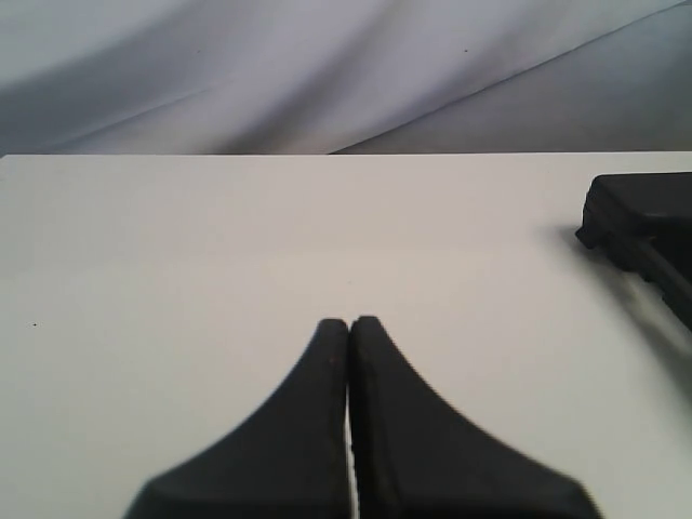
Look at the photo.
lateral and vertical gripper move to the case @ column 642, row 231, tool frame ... 24 cm right, then 8 cm down
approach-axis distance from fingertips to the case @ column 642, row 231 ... 30 cm
